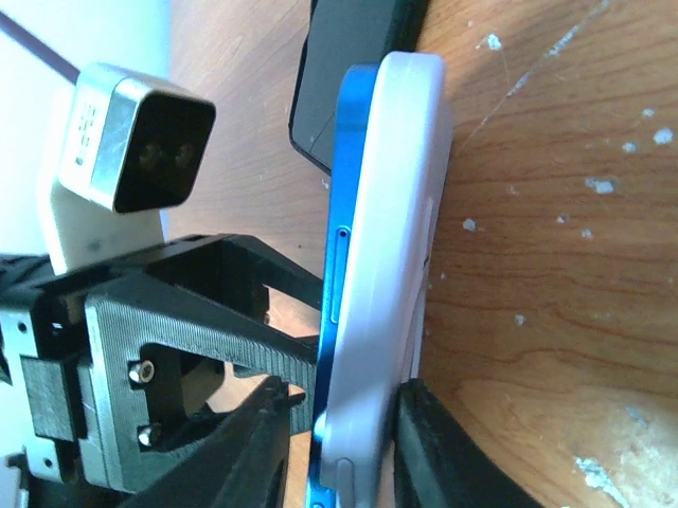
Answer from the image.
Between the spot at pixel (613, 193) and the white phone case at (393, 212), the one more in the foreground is the white phone case at (393, 212).
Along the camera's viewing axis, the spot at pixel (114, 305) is 11.4cm out.
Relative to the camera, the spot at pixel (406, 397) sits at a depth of 7.9cm.
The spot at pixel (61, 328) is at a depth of 12.5cm.
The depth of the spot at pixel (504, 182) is 12.1cm.
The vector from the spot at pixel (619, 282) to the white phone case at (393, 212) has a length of 6.0cm.
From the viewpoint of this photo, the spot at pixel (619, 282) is 9.6cm away.
